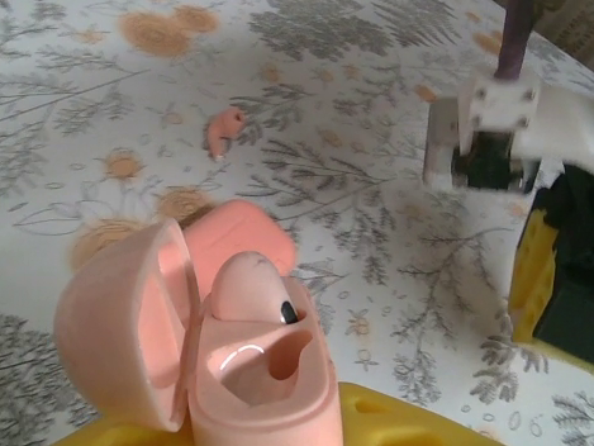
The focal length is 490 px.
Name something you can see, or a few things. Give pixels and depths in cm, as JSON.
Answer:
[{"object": "coral-pink charging case", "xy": [261, 409], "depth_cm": 5.9}]

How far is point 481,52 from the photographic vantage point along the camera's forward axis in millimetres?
505

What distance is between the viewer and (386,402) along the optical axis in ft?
0.26

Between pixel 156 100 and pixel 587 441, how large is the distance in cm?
28.0

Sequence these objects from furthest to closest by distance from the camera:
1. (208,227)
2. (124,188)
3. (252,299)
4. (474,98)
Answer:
1. (124,188)
2. (208,227)
3. (474,98)
4. (252,299)

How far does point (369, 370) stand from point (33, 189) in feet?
0.55

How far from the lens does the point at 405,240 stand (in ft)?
0.93

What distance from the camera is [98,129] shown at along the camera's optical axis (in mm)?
241

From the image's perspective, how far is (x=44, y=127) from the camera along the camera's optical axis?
229 mm

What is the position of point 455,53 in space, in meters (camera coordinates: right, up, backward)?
(0.149, 0.160, -0.477)

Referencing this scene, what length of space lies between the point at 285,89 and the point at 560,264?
20.1 cm

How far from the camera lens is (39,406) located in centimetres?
15.7

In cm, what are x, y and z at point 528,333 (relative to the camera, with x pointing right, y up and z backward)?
(10.2, -4.9, -22.3)

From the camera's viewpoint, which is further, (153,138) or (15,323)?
(153,138)

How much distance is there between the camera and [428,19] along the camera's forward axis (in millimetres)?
505

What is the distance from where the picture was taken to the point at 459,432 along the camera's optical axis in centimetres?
7.0

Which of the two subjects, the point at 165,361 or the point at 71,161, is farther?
the point at 71,161

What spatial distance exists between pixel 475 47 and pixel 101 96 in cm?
39.2
